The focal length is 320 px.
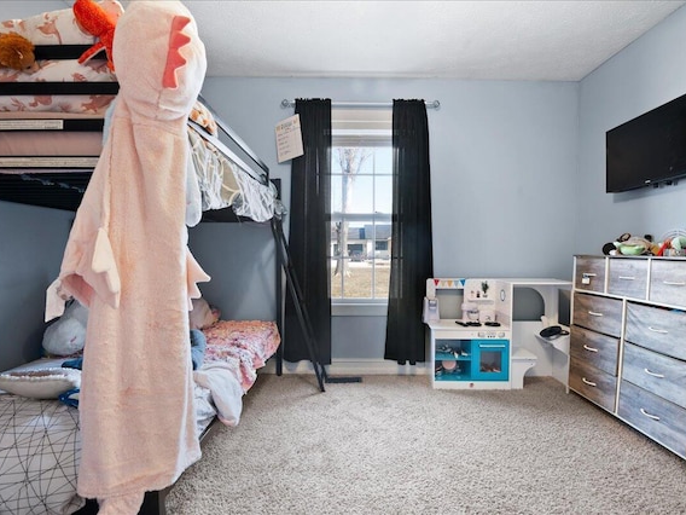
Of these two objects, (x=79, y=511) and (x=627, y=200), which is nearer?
(x=79, y=511)

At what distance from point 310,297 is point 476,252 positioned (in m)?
1.51

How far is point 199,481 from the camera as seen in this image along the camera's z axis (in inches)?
58.1

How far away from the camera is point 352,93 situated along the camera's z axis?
8.99 feet

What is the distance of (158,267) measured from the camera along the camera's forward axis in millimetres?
792

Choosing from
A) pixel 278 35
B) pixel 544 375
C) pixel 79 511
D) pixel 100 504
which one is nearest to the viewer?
pixel 100 504

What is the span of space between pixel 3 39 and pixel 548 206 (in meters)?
3.36

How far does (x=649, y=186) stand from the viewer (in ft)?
6.86

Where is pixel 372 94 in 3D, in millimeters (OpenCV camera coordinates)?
(260, -1409, 2740)

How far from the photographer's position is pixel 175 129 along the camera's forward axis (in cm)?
83

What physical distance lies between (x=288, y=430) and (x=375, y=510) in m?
0.74

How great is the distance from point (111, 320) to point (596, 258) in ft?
8.66

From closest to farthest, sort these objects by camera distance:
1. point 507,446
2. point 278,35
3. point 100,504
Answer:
point 100,504, point 507,446, point 278,35

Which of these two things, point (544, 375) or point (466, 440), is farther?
point (544, 375)

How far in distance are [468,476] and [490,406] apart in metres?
0.79

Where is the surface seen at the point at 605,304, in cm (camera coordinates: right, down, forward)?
(171, 30, 203)

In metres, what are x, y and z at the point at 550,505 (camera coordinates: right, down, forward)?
(0.89, 1.06, 1.33)

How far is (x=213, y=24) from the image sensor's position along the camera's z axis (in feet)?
6.98

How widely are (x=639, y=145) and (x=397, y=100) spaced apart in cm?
173

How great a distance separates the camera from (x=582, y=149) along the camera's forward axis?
2.72 metres

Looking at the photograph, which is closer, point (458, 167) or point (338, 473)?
point (338, 473)

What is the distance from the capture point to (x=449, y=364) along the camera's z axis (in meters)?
2.53

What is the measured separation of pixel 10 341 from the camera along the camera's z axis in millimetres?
1711
